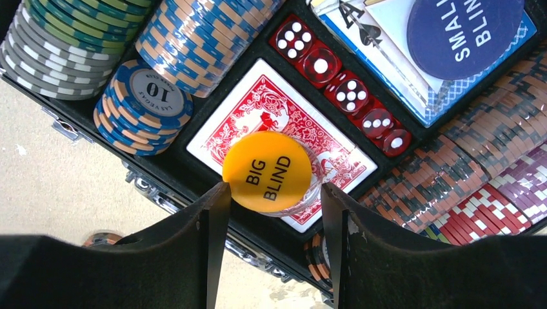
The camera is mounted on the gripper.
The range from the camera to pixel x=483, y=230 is 15.7 cm.
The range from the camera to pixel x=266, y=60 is 13.8 cm.
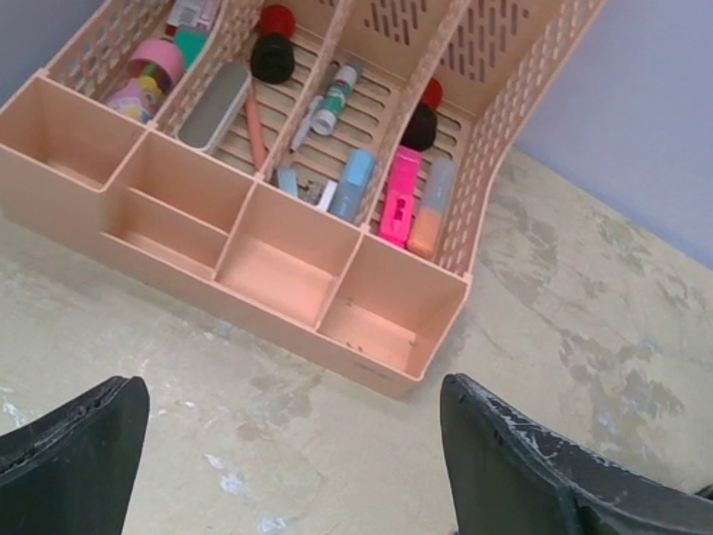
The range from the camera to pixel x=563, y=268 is 59.3 cm.
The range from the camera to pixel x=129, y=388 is 13.1 cm.
